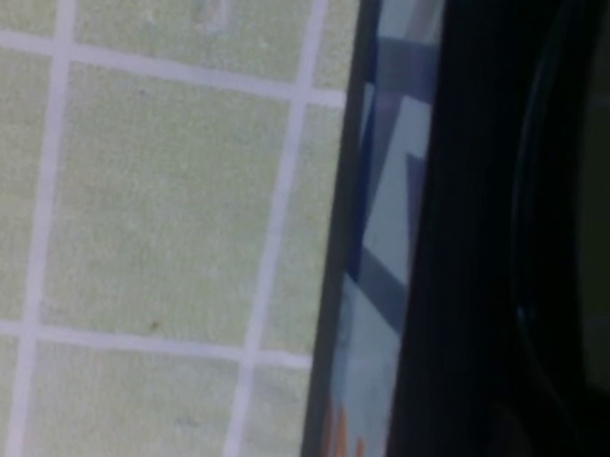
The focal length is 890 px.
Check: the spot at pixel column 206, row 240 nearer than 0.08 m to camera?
no
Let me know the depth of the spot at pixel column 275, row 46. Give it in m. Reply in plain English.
Maybe 0.145 m.
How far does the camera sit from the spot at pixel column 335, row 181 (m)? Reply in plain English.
Somewhere near 0.152 m.
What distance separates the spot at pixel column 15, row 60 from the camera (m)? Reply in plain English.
Approximately 0.139 m.
